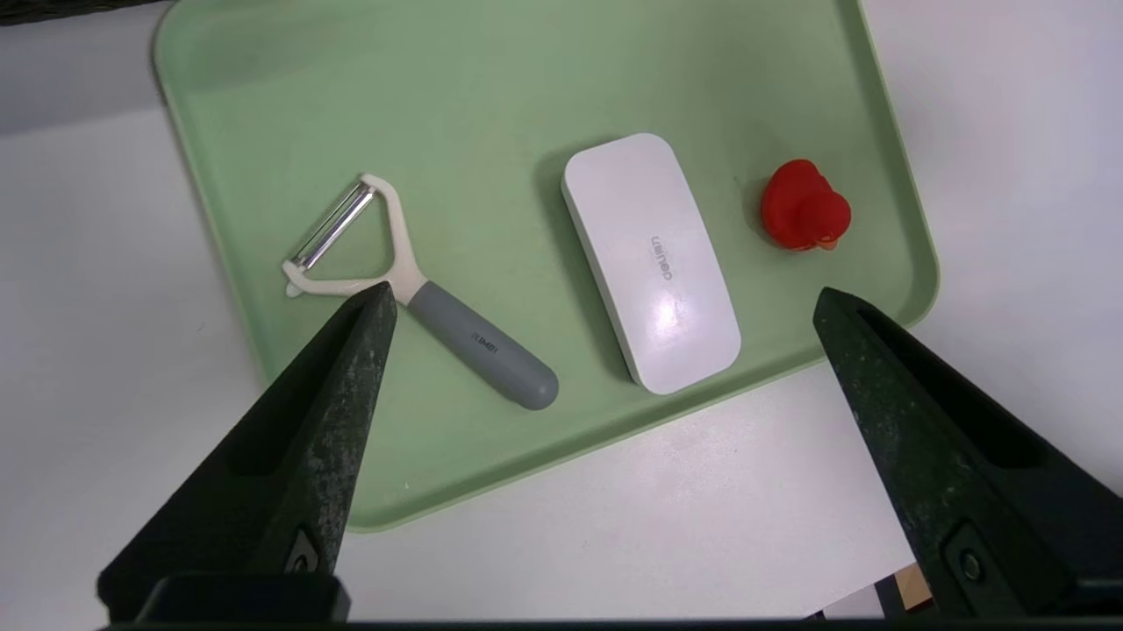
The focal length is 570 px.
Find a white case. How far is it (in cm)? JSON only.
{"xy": [654, 259], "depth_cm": 27.9}
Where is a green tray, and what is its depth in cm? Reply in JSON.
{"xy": [263, 106], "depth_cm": 27.4}
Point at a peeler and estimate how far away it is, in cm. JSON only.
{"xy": [421, 294], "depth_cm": 27.1}
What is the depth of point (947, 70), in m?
0.37
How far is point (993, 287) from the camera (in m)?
0.37
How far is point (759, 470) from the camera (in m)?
0.32
